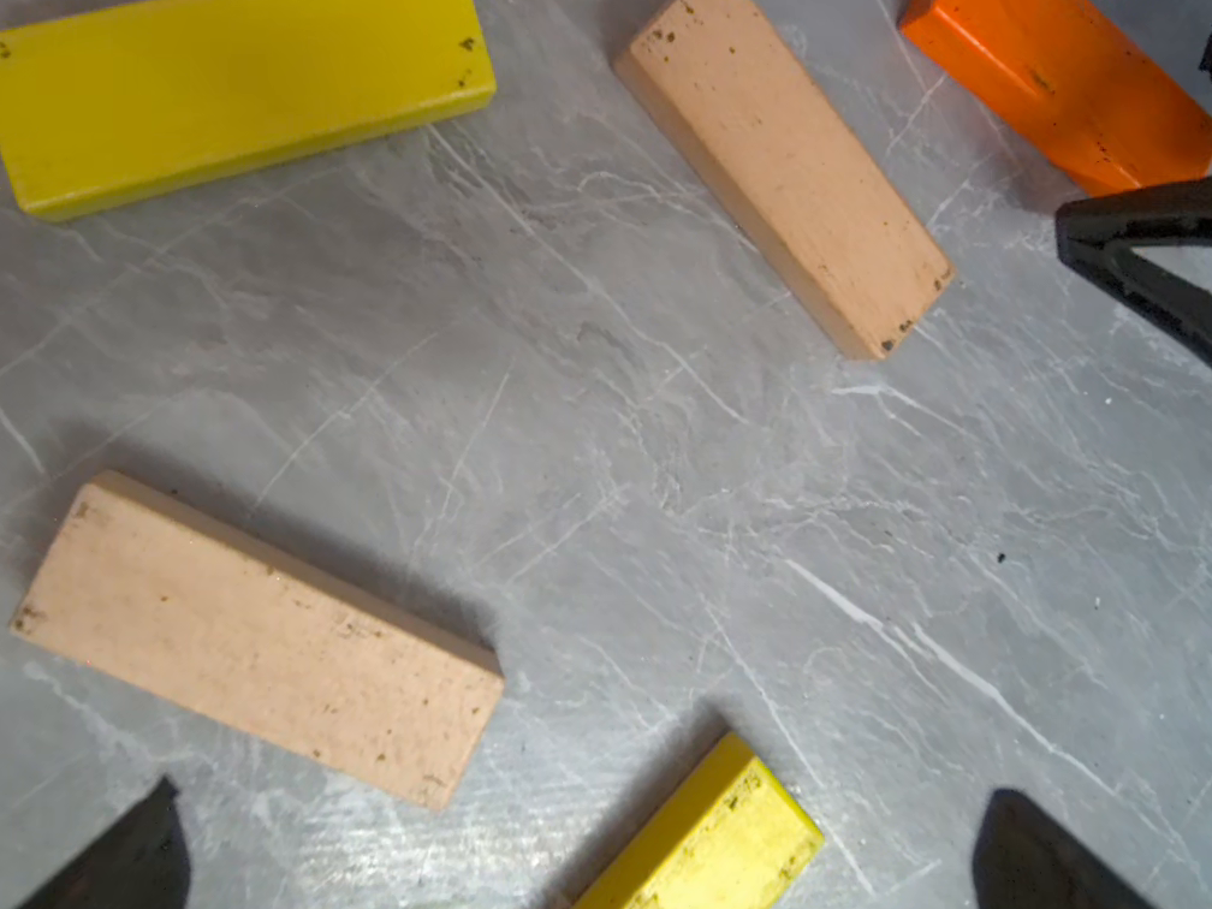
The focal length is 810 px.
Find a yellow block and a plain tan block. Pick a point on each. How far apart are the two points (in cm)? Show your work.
Yellow block: pixel (160, 95), depth ≈ 14.9 cm
Plain tan block: pixel (168, 600), depth ≈ 15.4 cm
Gap in the image plane ≈ 8.8 cm
Depth gap = 15.4 - 14.9 = 0.5 cm
Straight-line distance = √(gap in the image plane² + depth gap²) = √(8.8² + 0.5²) = 8.8 cm
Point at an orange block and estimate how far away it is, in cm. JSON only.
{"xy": [1002, 19], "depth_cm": 19.2}
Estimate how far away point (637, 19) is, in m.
0.186
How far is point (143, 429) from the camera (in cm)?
16.4
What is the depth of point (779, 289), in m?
0.195
